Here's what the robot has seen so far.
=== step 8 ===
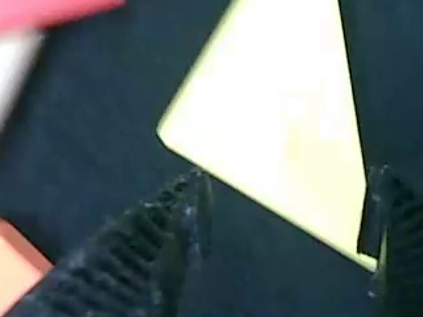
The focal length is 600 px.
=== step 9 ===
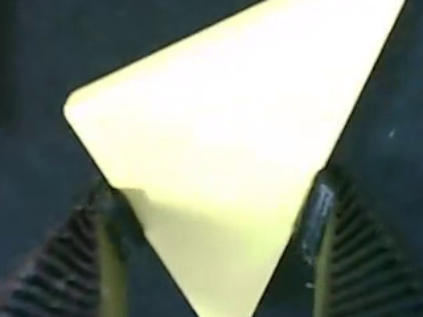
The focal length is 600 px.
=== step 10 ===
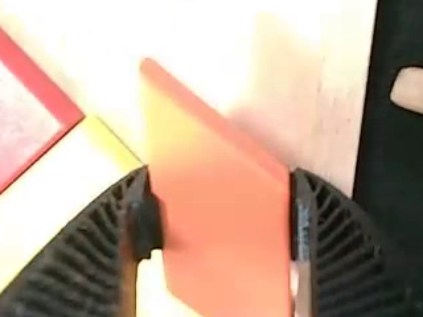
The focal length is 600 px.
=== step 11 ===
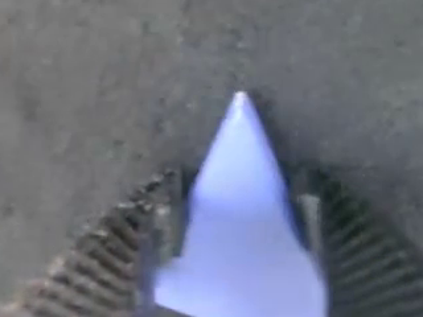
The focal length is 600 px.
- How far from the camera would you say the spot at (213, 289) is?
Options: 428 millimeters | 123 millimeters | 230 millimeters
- 123 millimeters
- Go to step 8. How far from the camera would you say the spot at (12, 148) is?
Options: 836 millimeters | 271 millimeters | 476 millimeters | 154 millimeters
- 154 millimeters
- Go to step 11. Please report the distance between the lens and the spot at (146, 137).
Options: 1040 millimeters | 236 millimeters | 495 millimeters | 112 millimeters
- 112 millimeters
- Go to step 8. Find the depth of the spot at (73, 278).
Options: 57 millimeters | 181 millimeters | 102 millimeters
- 102 millimeters
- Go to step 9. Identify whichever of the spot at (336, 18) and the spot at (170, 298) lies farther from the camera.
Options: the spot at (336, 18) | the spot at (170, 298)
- the spot at (170, 298)
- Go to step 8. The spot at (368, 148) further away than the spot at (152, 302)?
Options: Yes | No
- Yes
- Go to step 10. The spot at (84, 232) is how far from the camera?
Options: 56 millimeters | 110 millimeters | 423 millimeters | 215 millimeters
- 110 millimeters
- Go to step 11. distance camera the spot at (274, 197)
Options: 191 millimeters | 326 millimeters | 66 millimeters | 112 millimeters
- 112 millimeters
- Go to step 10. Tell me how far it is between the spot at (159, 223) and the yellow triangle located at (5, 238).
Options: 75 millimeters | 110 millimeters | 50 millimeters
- 50 millimeters
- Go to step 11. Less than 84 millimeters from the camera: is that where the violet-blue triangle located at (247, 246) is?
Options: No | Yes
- No
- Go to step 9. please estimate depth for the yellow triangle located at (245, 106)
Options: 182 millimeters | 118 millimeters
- 118 millimeters
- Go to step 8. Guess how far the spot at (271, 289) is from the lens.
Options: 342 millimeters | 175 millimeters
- 175 millimeters
